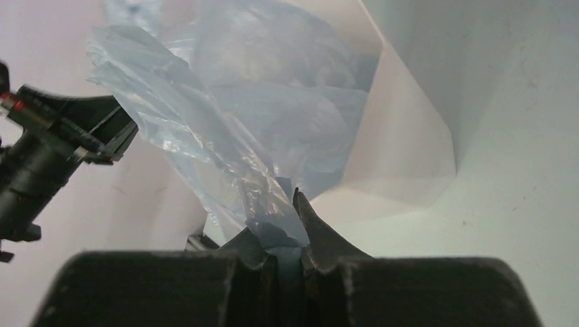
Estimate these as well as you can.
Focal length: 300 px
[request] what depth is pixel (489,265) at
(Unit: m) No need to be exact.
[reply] About 0.03 metres from the camera.
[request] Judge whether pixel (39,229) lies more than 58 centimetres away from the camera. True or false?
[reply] False
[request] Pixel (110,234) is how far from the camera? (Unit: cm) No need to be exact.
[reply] Somewhere near 69 centimetres.
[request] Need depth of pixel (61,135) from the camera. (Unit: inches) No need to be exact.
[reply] I'd say 11 inches.
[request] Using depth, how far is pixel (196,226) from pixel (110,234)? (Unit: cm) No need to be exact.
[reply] It comes to 22 centimetres.
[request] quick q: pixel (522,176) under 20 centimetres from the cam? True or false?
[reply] False
